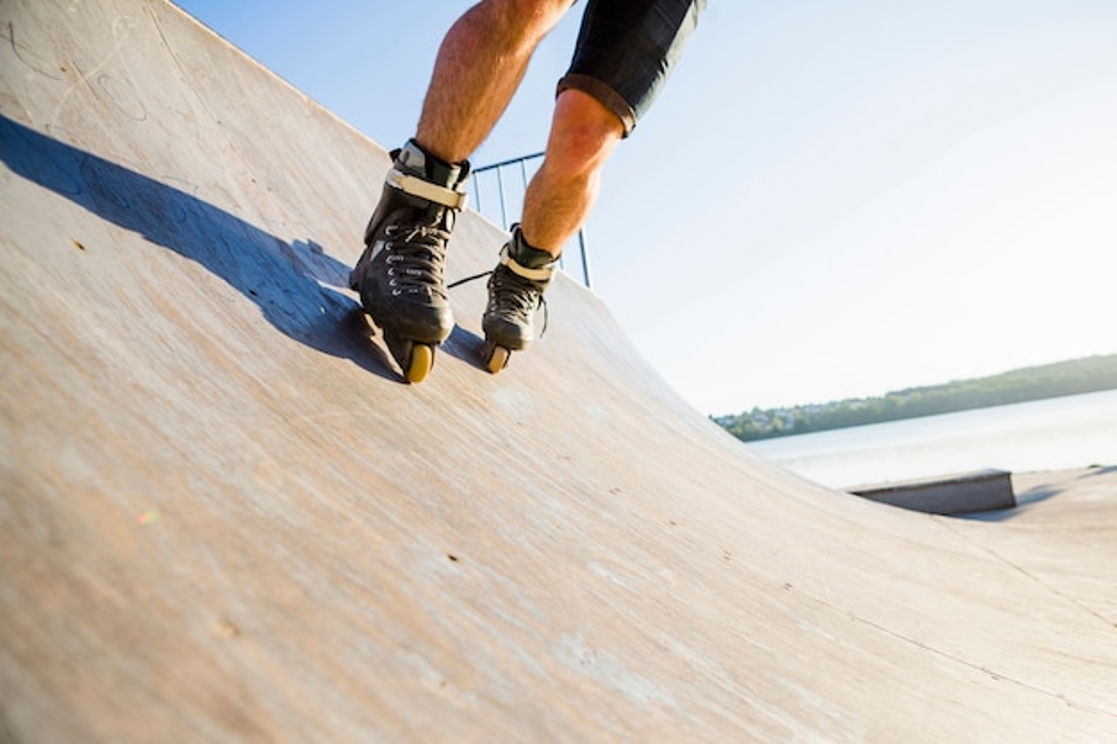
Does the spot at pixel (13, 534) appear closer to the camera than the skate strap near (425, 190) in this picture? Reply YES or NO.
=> YES.
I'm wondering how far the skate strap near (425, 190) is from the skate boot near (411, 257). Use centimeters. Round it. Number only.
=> 11
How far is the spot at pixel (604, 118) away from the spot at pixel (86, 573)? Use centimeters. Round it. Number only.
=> 103
